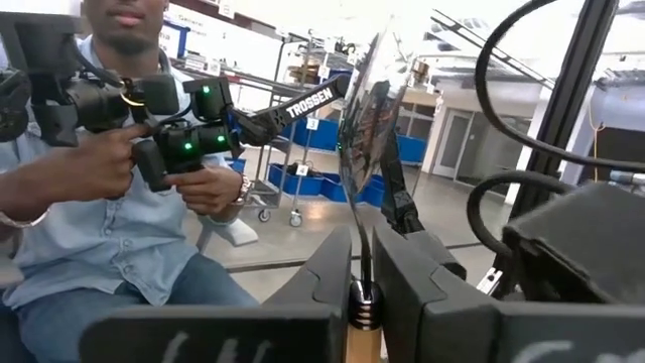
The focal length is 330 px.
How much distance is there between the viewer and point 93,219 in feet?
1.809

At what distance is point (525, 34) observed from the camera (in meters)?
3.658

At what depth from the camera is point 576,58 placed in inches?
16.66

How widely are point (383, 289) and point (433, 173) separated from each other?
17.502 feet

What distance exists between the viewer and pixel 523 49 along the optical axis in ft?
12.360

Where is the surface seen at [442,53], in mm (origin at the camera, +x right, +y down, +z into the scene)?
(1571, -1690, 4272)

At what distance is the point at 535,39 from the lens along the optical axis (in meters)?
3.662

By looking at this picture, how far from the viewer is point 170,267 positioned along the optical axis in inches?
25.69

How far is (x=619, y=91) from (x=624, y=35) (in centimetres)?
63.7

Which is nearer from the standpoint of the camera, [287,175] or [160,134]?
[160,134]

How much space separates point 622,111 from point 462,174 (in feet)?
6.239

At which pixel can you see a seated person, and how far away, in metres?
[112,222], 0.566 metres

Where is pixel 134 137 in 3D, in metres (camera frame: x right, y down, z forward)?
(-0.207, -0.049, 0.357)

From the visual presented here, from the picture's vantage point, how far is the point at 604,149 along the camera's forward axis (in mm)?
2966

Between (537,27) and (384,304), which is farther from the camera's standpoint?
(537,27)

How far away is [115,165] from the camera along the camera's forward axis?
1.139 ft

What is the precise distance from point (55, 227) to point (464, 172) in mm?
4981

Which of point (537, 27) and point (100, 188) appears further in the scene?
point (537, 27)
